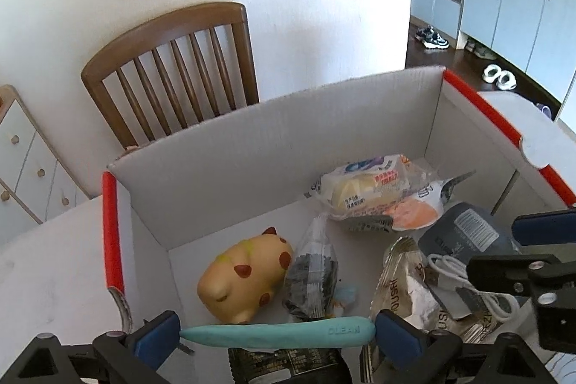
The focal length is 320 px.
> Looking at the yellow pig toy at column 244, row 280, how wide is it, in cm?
Roughly 4.6 centimetres.
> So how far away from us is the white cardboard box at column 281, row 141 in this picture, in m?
0.226 metres from the camera.
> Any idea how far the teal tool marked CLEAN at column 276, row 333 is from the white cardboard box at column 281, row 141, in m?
Just about 0.142 metres.
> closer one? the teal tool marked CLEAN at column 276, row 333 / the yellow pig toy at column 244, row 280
Closer: the teal tool marked CLEAN
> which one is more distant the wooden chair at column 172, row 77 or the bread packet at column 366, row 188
Looks like the wooden chair.
